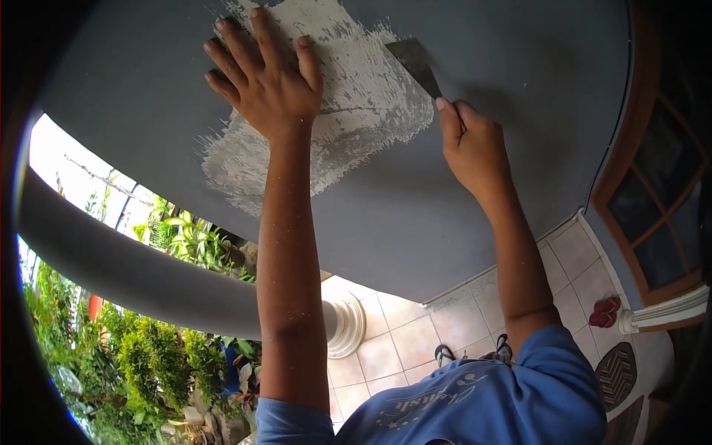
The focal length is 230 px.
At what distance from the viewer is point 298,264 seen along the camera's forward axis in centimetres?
23.7

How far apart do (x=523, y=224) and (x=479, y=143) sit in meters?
0.115

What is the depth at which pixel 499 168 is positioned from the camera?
208mm

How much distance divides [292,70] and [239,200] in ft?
0.758

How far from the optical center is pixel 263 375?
0.204 metres

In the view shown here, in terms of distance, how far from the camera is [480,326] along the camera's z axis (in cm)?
114.1

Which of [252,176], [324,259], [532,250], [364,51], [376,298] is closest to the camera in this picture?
[364,51]

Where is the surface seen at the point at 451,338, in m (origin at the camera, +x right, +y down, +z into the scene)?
(0.516, 0.672, 1.203)

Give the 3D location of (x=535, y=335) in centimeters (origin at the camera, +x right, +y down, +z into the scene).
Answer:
(22.3, 14.3, 21.5)

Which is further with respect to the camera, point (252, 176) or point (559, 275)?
point (559, 275)

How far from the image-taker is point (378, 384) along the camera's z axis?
1243 millimetres

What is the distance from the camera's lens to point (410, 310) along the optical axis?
140.9 cm

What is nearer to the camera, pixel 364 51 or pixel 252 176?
pixel 364 51

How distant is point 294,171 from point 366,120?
13.2cm

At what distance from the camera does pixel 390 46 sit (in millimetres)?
184

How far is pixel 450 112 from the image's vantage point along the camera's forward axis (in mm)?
212

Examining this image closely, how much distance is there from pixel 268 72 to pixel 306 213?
0.165m

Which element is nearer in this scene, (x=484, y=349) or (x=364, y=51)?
(x=364, y=51)

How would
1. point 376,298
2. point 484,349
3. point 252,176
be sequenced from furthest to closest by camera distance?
point 376,298 > point 484,349 > point 252,176

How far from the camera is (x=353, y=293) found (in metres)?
1.676

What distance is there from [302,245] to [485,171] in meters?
0.211

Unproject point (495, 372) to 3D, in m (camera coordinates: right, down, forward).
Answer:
(0.165, 0.187, 0.215)

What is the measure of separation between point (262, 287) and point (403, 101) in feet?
0.985
